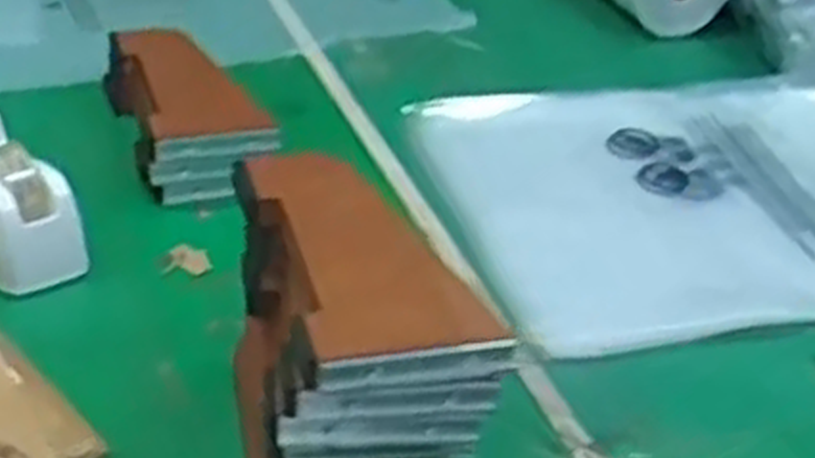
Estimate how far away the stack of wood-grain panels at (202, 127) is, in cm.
83.7
